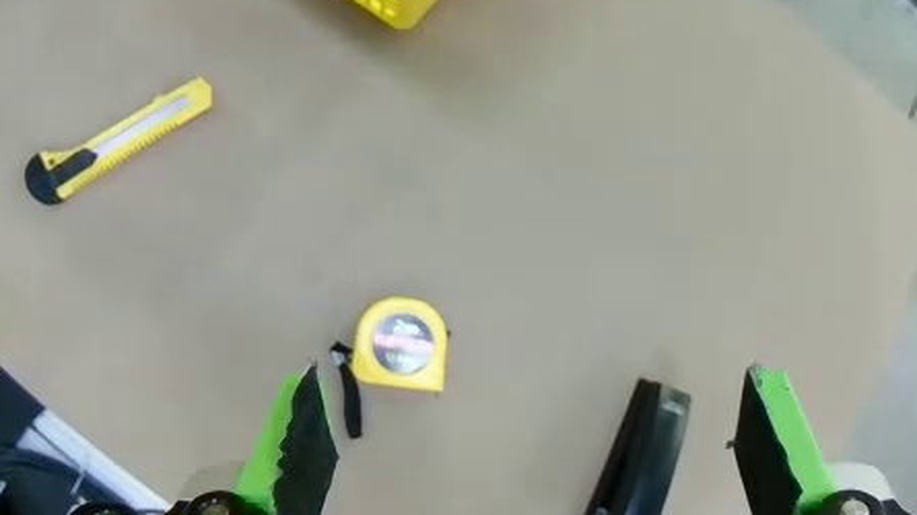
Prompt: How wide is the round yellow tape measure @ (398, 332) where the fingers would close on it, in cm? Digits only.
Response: 5.6

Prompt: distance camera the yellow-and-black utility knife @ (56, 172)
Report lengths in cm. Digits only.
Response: 42.5

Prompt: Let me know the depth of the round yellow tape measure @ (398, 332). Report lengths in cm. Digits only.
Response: 45.8

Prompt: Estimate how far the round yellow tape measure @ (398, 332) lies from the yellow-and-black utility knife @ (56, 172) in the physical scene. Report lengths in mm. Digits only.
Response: 252

